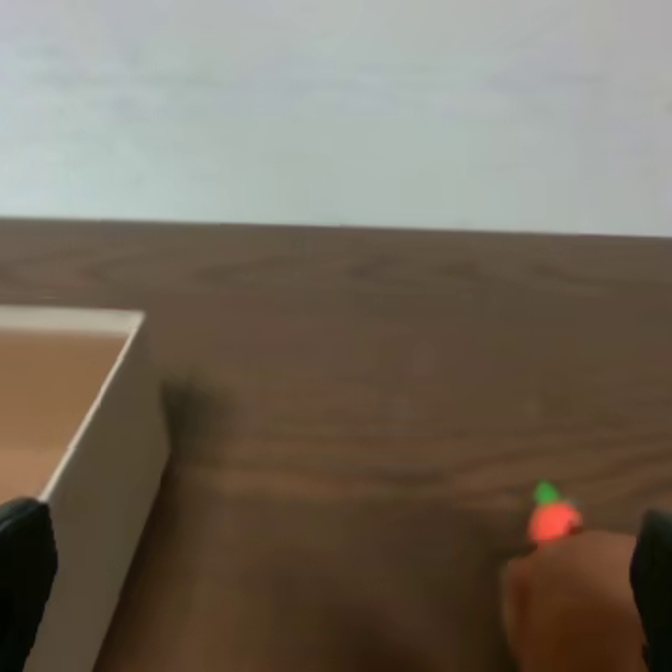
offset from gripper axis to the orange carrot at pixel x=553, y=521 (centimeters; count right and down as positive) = (9.9, 12.2)
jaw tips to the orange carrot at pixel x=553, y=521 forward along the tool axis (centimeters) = 14.4
